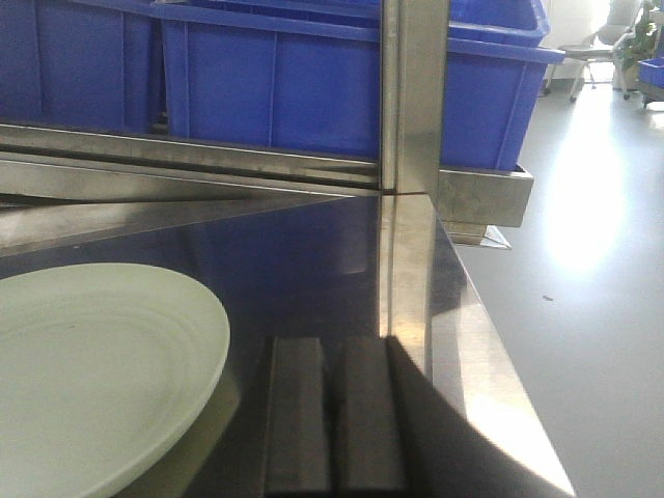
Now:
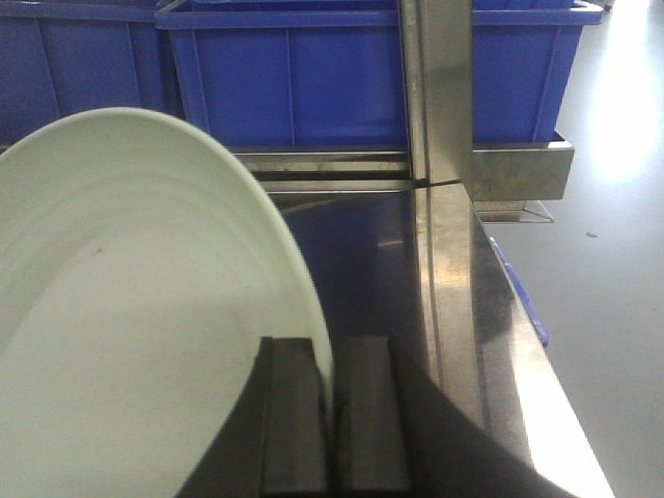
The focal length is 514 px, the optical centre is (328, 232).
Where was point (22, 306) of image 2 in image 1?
out of view
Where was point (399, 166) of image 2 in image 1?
[369, 179]
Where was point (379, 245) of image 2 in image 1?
[343, 235]
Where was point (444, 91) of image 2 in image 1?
[417, 103]
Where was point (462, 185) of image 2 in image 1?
[427, 196]
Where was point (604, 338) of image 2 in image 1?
[555, 397]
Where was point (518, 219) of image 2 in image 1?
[477, 243]
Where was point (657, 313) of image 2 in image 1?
[607, 377]
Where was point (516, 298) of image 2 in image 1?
[470, 285]
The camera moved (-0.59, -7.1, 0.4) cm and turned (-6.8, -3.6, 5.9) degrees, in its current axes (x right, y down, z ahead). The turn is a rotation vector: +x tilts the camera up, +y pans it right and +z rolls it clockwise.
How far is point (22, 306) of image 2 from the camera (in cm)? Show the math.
Same point in image 1: out of view, so can't triangulate
Depth ≈ 18.1 cm
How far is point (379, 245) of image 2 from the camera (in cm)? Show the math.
Same point in image 1: (343, 235)
Lens distortion: small
Corrected for the turn = (343, 235) rotated by (6.8, 3.6, -5.9) degrees = (373, 170)
Parallax in y = 170 - 245 = -75 px
Pixels from centre = 170 - 232 = -62 px
Depth = (focal length × move down - pixels from centre × move ahead) / parallax = (514 × (-7.1) - (-62) × 0.4) / (-75) = (-3649.4 - (-24.8)) / (-75) = -3624.6 / (-75) = 48.3 cm
